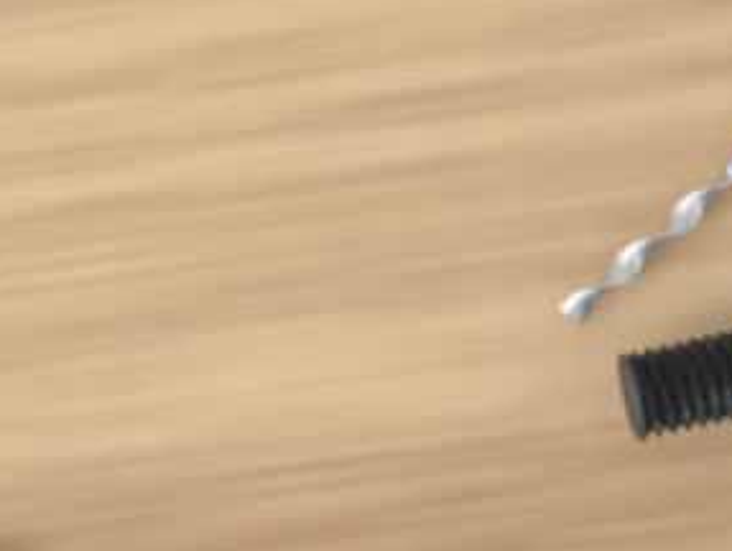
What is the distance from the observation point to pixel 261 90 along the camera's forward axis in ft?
0.828

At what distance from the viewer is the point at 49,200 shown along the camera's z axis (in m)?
0.253

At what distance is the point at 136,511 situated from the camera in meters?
0.248

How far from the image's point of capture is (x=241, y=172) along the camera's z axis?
251 millimetres

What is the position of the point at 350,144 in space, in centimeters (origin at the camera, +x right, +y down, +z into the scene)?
(-0.3, -2.4, 25.1)

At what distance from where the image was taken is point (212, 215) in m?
0.251

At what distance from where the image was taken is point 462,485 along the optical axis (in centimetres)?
24.4

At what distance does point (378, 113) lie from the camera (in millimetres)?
251

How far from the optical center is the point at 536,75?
0.818 ft

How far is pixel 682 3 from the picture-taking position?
24.9 cm
